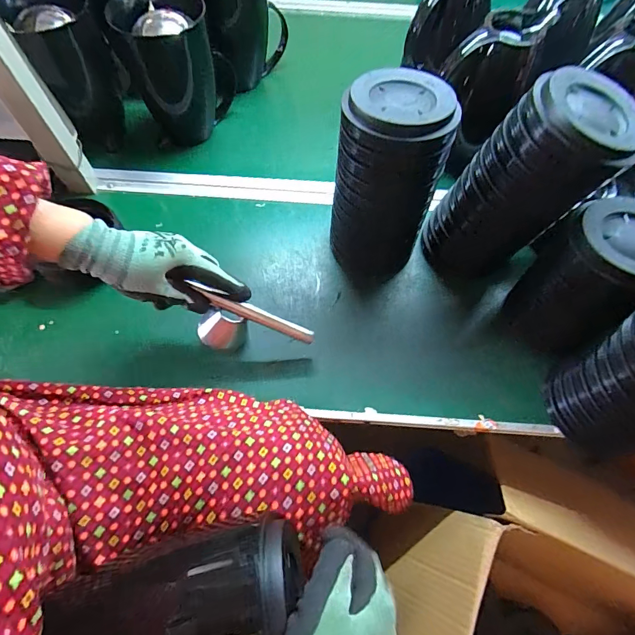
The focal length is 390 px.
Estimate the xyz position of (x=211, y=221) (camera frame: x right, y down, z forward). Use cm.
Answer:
(-16.4, -14.8, 60.5)

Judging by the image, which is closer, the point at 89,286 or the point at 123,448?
the point at 123,448

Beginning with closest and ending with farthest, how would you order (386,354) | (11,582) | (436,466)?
(11,582), (386,354), (436,466)

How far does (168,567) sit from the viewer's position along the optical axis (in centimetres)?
27.7

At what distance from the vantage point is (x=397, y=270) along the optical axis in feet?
1.829

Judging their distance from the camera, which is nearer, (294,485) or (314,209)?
(294,485)

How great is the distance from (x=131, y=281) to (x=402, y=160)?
301 mm

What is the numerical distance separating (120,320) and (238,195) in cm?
26.4

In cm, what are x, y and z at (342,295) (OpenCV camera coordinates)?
(3.5, -3.1, 55.2)

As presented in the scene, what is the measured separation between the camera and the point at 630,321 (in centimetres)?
39.0

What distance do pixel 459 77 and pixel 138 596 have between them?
2.309ft

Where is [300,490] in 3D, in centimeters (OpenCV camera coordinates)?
(-1.5, 15.3, 34.6)

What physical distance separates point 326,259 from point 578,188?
31.1cm

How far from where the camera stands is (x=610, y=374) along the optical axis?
415mm

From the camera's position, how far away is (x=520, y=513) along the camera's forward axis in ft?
1.511

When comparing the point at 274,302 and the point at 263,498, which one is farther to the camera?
the point at 274,302

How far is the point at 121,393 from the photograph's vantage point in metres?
0.424

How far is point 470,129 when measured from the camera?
0.663 m

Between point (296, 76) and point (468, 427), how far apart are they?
0.708 m

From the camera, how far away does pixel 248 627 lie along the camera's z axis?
25.3 cm

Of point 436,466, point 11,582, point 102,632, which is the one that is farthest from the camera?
point 436,466

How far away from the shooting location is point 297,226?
60.3 centimetres
